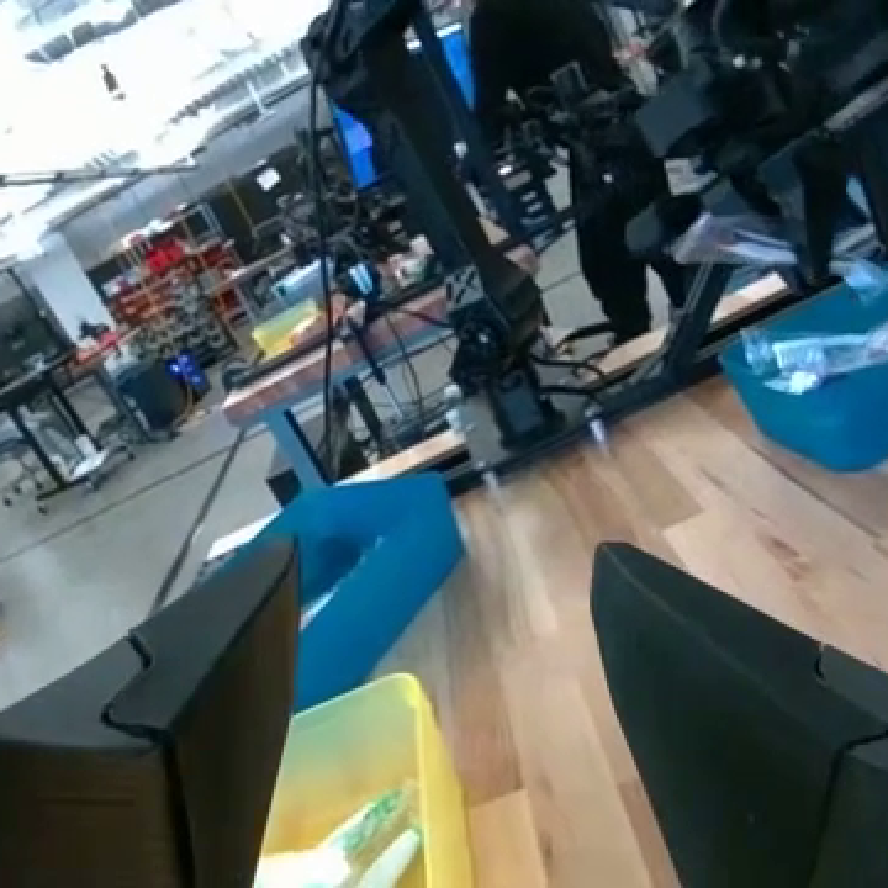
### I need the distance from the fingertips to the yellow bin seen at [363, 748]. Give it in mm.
364

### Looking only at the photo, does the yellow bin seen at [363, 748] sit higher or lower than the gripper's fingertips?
lower

